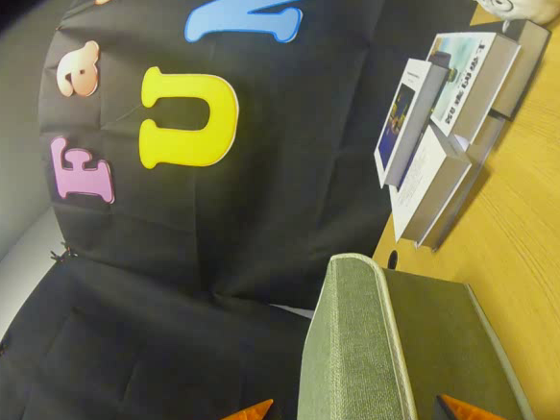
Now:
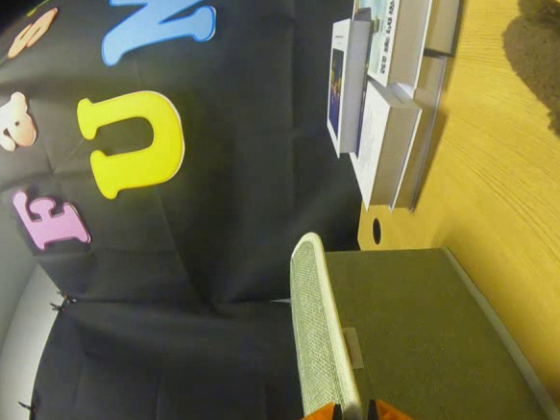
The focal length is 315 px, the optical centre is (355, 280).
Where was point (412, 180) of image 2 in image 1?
[443, 223]
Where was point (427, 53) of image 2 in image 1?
[491, 113]
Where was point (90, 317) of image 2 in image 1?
[87, 275]
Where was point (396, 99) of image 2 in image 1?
[451, 149]
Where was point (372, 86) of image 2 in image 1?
[431, 130]
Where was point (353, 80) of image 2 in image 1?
[415, 120]
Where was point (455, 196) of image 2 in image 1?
[479, 246]
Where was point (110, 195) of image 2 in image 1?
[148, 165]
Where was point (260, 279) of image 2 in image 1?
[264, 281]
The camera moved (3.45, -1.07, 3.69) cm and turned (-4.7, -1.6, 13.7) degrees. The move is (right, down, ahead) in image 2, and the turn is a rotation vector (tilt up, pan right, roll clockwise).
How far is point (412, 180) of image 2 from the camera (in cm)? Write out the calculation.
Match in image 1: (443, 223)
Lens distortion: too large to triangulate
Depth by eye ≈ 37.7 cm
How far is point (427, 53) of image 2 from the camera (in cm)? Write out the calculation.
Match in image 1: (491, 113)
Lens distortion: too large to triangulate
Depth by eye ≈ 23.1 cm
